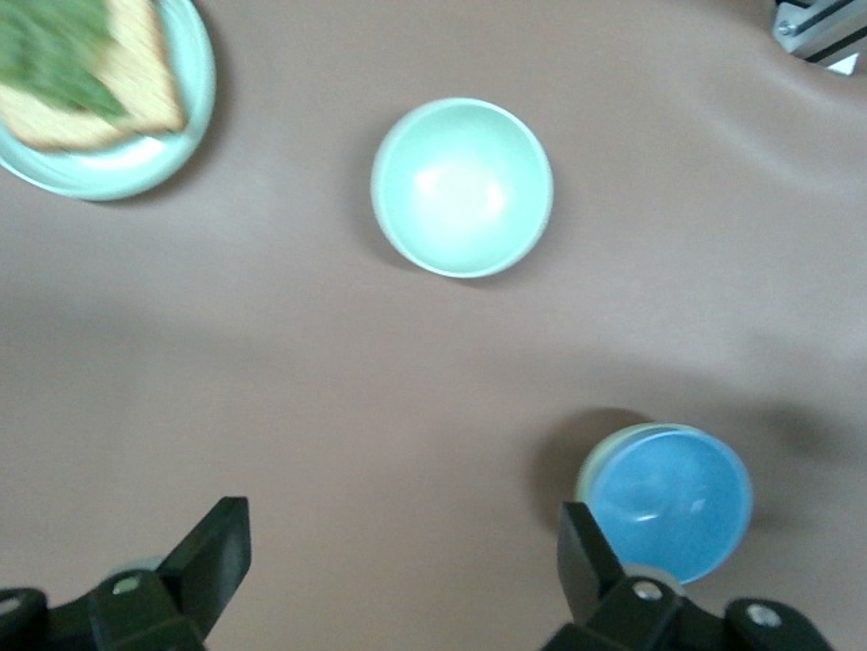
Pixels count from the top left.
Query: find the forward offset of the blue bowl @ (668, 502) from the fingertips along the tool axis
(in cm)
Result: approximately 29 centimeters
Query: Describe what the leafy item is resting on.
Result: The leafy item is on a slice of bread.
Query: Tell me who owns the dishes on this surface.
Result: I can't tell who owns the dishes from the photo.
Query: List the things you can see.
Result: I can see a plate, a slice of bread, something green and leafy, a pale green bowl, a blue cup or bowl with a pale green one behind it, black gripper fingers and part of a metal device.
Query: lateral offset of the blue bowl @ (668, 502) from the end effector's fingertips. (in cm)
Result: right: 21 centimeters
